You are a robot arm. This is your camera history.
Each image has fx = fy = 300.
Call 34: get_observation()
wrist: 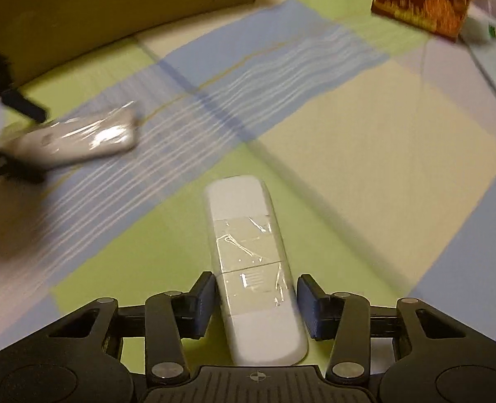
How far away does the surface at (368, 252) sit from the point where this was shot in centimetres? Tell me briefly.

About 17.5 cm.

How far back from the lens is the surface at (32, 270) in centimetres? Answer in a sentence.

It's roughly 17.9 cm from the lens.

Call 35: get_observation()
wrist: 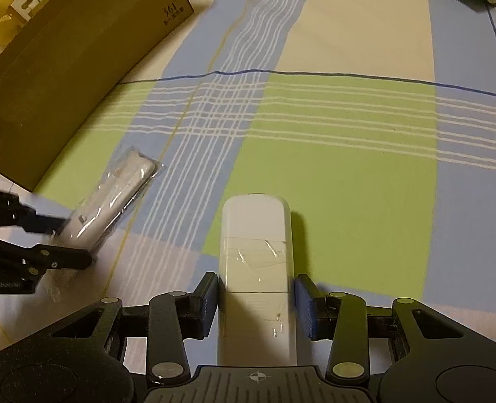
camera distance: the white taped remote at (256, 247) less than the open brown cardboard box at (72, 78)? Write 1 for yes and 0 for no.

1

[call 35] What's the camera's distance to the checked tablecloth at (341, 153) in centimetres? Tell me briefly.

Estimated at 21.2 cm.

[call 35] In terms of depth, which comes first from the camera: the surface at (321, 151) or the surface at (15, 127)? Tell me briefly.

Looks like the surface at (321, 151).

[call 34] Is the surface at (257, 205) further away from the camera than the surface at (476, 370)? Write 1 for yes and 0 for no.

1

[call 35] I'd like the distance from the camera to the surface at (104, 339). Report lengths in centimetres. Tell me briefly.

Somewhere near 6.6 cm.

